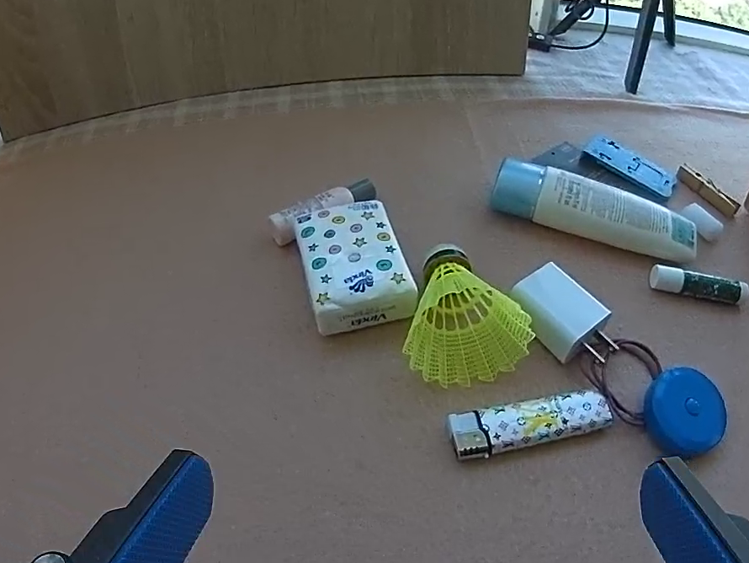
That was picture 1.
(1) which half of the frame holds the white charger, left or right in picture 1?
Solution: right
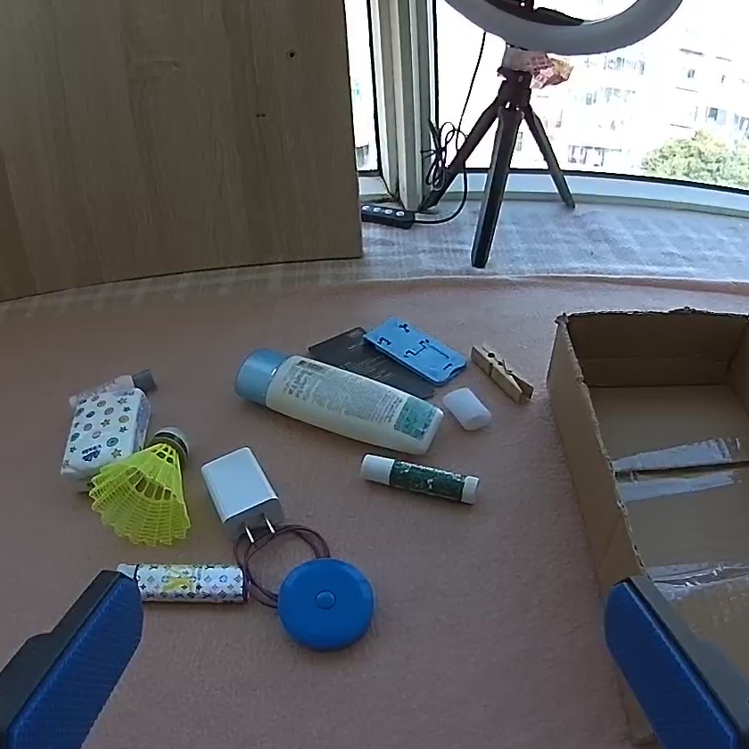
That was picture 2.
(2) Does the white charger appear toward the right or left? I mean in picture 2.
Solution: left
